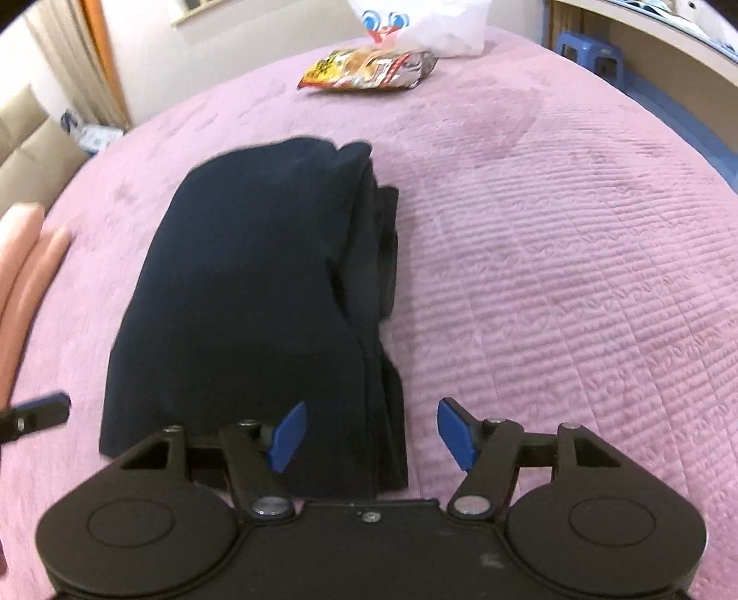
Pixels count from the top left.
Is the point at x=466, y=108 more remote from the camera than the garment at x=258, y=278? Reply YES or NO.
YES
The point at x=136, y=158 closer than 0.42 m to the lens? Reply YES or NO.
NO
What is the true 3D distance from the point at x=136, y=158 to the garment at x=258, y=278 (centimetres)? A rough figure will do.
around 93 cm
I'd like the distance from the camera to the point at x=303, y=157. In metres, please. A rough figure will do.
around 0.28 m
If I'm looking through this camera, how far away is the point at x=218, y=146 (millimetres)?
around 578 mm
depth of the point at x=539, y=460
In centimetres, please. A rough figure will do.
around 8 cm
